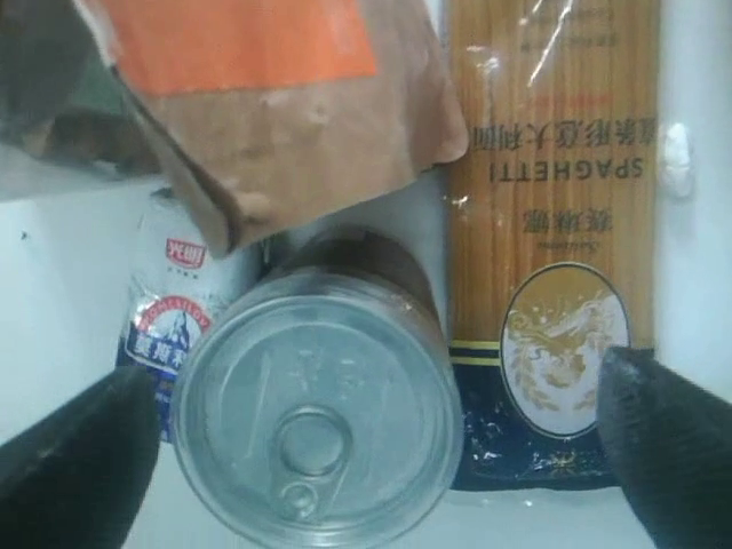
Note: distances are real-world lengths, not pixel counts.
Q1. Determine the distance from the spot at pixel (240, 178) to the spot at pixel (118, 25).
A1. Roughly 3.3 cm.

Q2. Which is closer: the spot at pixel (118, 25), the spot at pixel (153, 366)?
A2. The spot at pixel (118, 25).

Q3. What's the depth to the spot at pixel (240, 178)?
A3. Roughly 11.1 cm.

Q4. How much further away from here is the spot at pixel (709, 159) than the spot at pixel (288, 160)?
A4. Roughly 11.9 cm.

Q5. What's the range from the camera to the spot at pixel (303, 432)?
A5. Roughly 14.6 cm.

Q6. Is the spot at pixel (527, 464) more distant from the camera than 4.8 cm? True or false?
A6. True.

